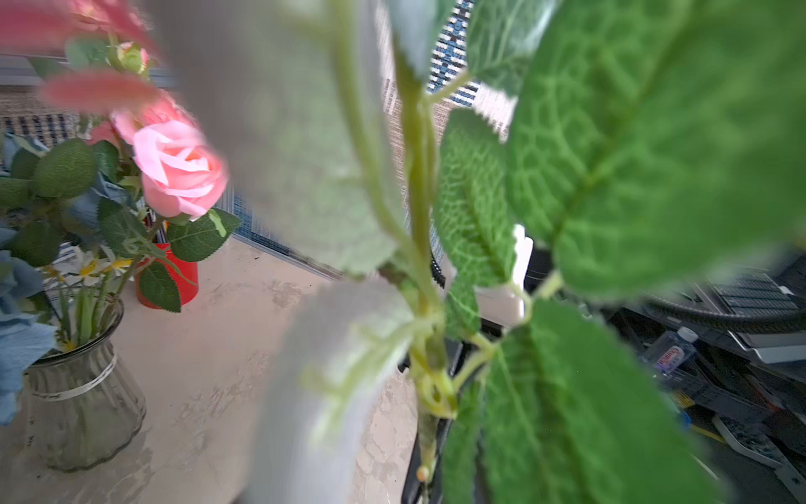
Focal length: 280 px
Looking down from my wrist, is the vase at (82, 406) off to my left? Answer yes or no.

Yes.

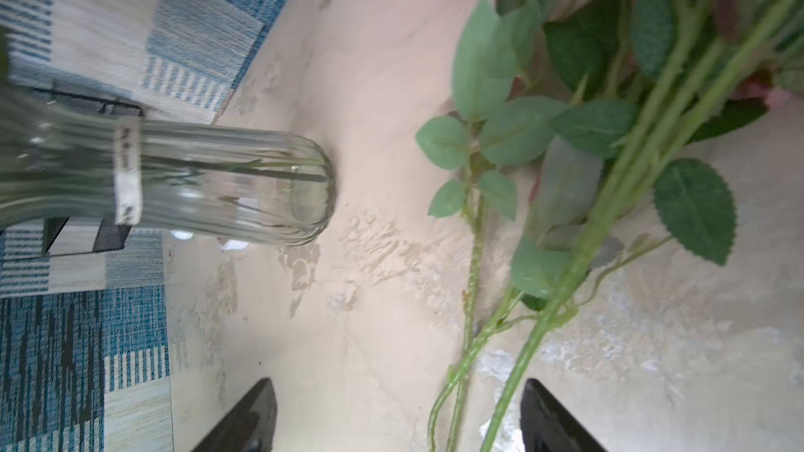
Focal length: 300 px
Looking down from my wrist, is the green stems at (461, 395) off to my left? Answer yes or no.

No.

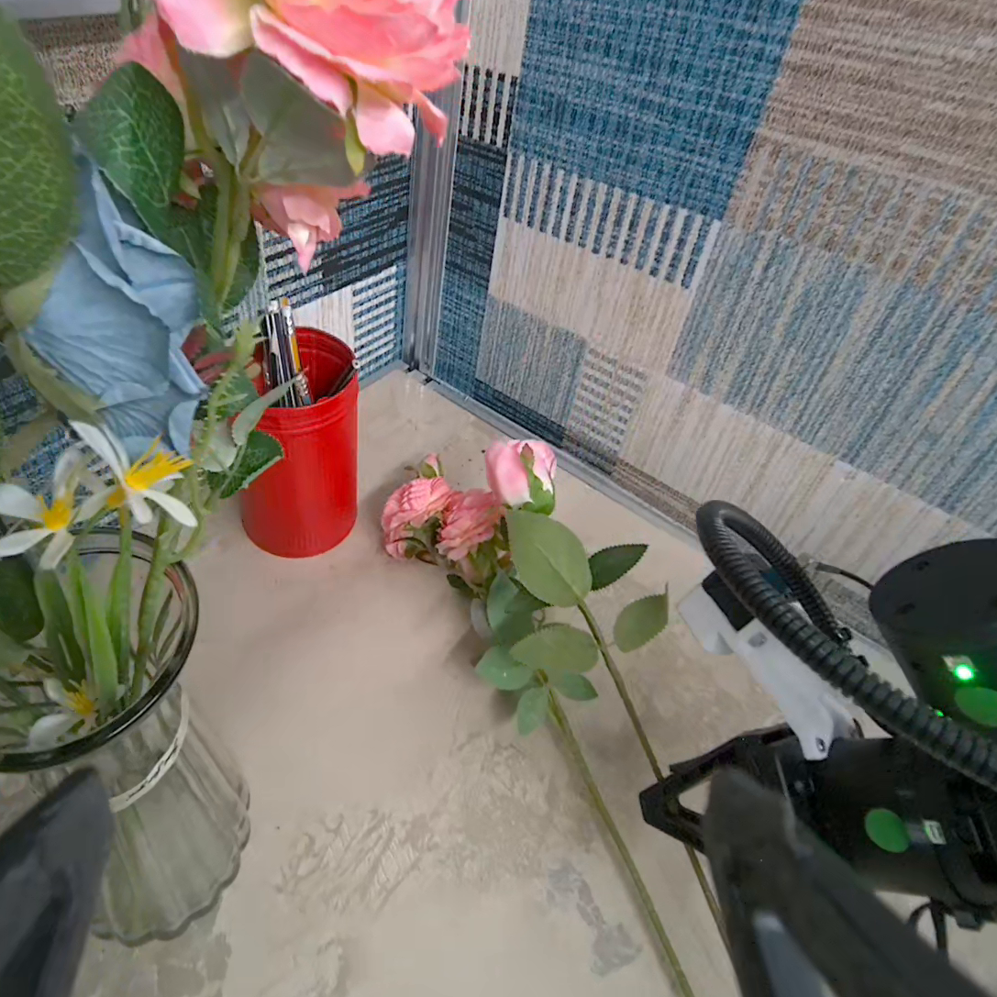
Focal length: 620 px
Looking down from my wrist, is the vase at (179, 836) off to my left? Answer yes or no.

Yes.

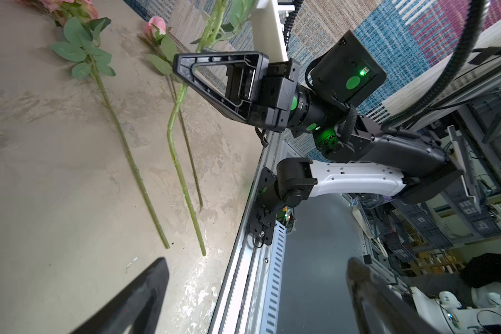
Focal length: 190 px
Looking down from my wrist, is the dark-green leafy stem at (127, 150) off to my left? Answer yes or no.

Yes.

